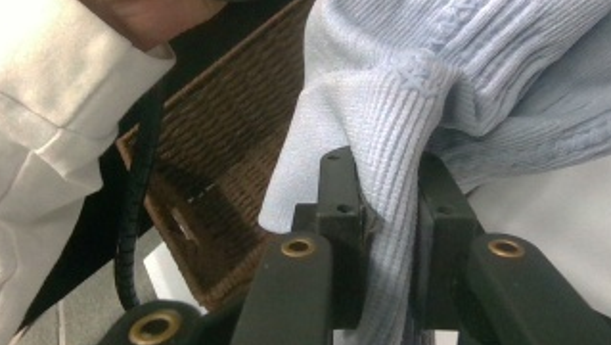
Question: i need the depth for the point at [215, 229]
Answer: 0.452 metres

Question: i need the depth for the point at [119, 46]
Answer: 0.158 metres

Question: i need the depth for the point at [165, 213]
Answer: 0.346 metres

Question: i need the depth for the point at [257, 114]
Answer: 0.493 metres

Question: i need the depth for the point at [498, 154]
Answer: 0.113 metres

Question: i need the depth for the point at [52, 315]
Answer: 1.532 metres

